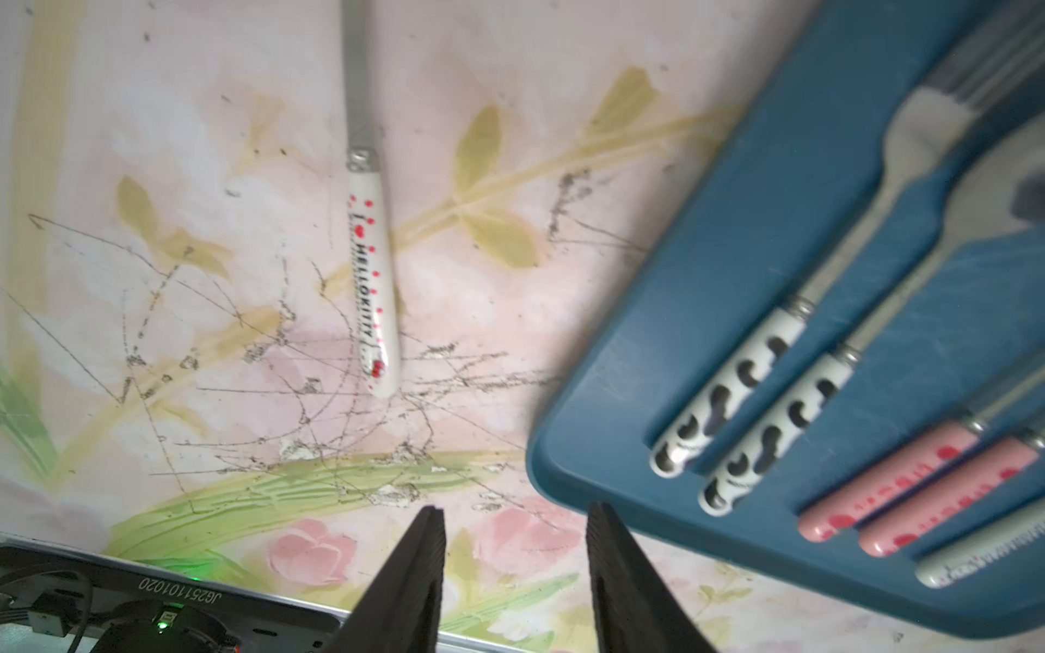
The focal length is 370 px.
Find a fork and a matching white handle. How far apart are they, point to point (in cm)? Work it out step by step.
Fork: at (938, 100), depth ≈ 10.0 cm
Matching white handle: at (368, 223), depth ≈ 11.2 cm
Offset across the image ≈ 16.4 cm
Depth offset = 11.2 − 10.0 = 1.2 cm
Total distance = √(offset across the image² + depth offset²) = √(16.4² + 1.2²) = 16.4 cm
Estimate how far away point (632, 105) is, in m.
0.108
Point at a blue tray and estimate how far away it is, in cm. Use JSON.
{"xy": [785, 186], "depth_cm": 11.4}
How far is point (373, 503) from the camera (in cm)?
19.6
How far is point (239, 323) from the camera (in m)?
0.142
